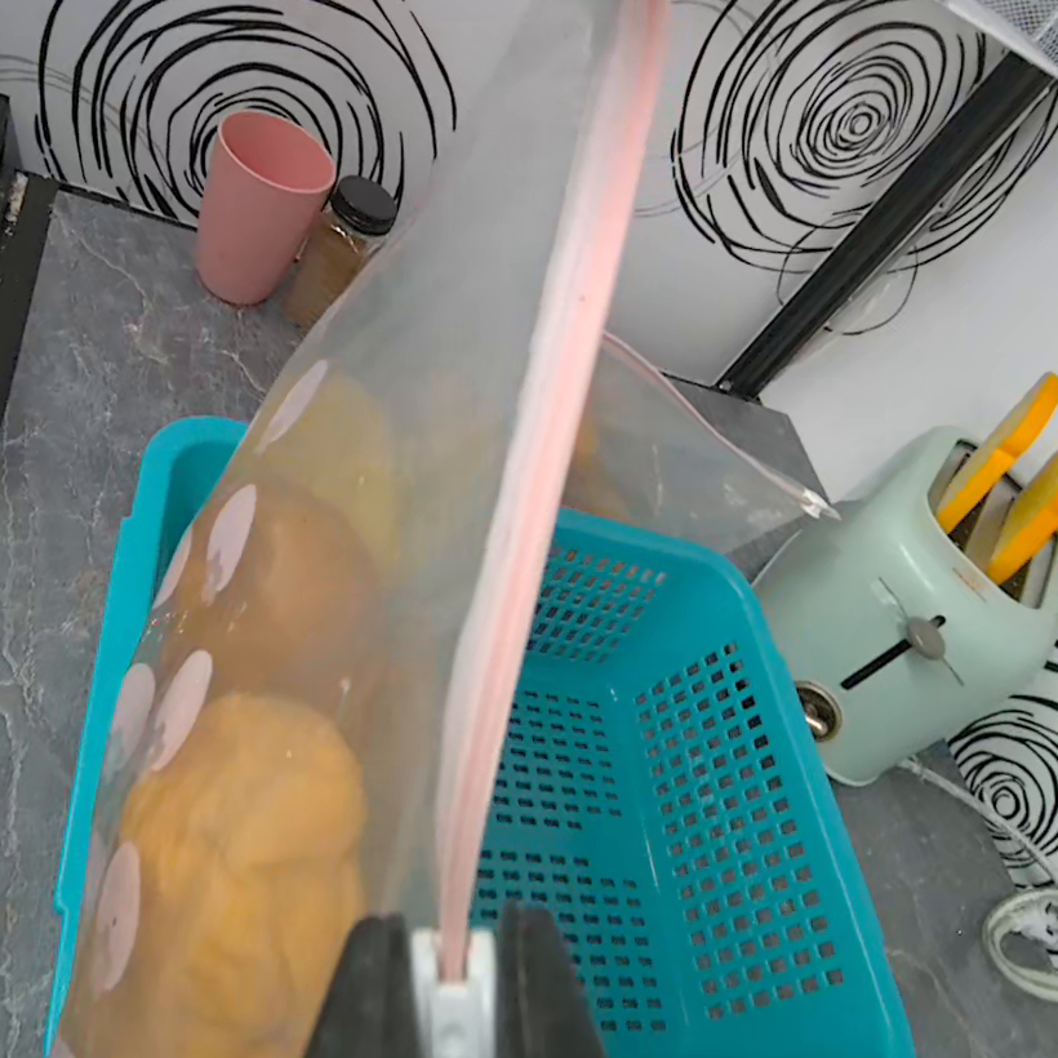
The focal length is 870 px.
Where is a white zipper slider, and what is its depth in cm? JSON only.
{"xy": [456, 1010], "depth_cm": 8.1}
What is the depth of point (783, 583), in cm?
57.6
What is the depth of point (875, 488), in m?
0.581
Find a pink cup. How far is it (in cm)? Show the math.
Pixel: (262, 223)
Edge pixels: (203, 190), (310, 232)
Apparent span = √((310 − 203)² + (232 − 190)²) = 115 px
Actual span ≈ 7.2 cm
Depth = focal length × actual span ÷ apparent span = 870 × 7.2 ÷ 115 = 54.5 cm
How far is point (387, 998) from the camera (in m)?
0.079
